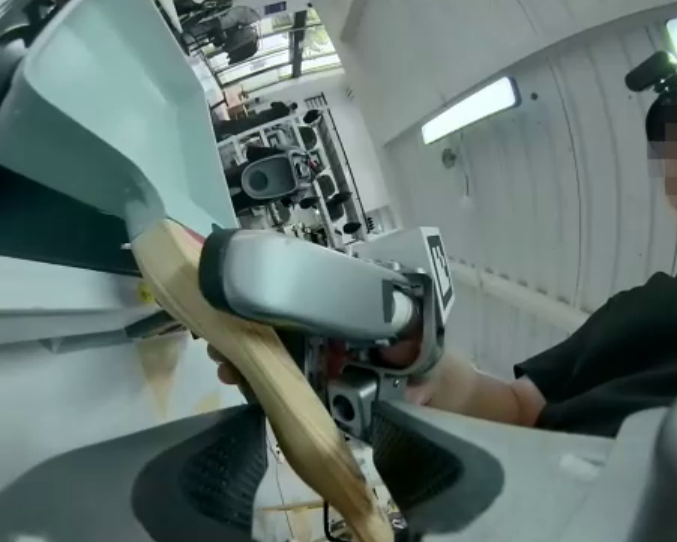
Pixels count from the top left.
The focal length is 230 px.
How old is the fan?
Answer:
Can't tell its age from the photo.
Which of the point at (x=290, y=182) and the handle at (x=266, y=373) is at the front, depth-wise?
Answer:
The handle at (x=266, y=373)
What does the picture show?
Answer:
A tilted close-up shows gripper jaws around a wooden handle joined to a pale blue-green scoop-like object, with a grey device, a person in a dark shirt and a cluttered room behind.
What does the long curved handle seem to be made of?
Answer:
It seems to be made of light-coloured wood.
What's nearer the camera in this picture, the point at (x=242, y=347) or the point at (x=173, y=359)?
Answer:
The point at (x=242, y=347)
